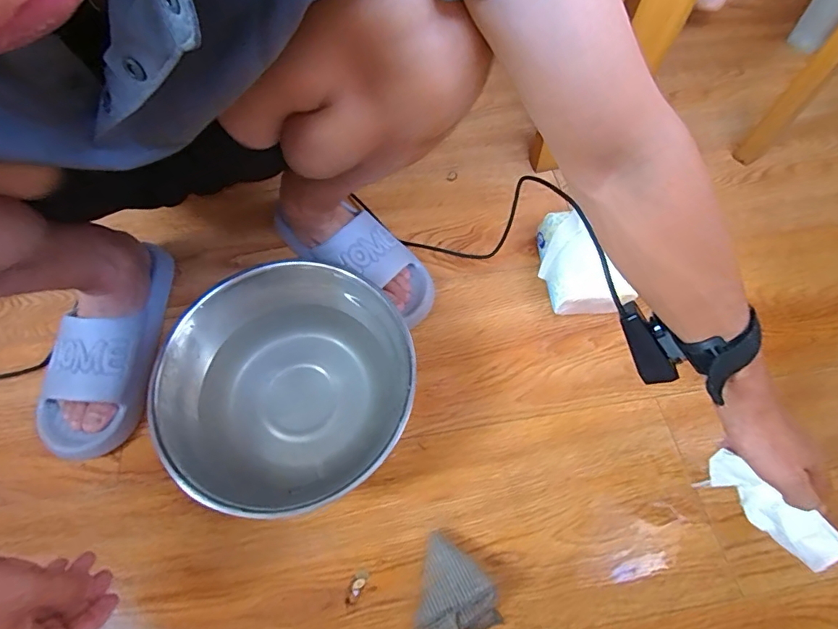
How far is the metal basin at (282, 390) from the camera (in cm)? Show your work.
Opposite edges: (148, 390), (415, 388)
True size ≈ 28.5 cm
Size in pixels = sqrt((415 - 148)^2 + (390 - 388)^2) = 267 px
Focal length ≈ 480 px
Distance = focal length * true size / size in pixels = 480 * 28.5 / 267 = 51.2 cm
